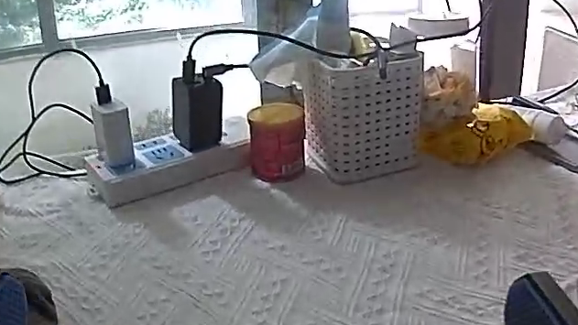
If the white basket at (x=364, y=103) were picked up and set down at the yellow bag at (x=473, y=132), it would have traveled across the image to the right.
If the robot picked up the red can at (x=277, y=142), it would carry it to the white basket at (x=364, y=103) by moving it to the right in the frame.
